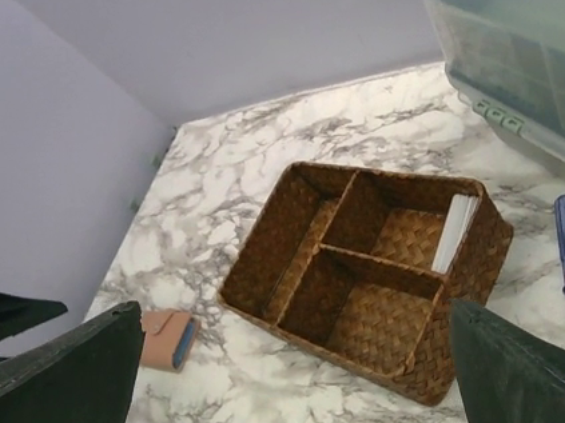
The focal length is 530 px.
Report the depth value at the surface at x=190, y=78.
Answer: Around 94 centimeters.
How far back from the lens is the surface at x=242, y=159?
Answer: Its depth is about 86 centimeters.
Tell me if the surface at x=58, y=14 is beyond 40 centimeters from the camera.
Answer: yes
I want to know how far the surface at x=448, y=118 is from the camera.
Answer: Maybe 62 centimeters.
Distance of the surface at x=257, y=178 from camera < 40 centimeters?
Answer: no
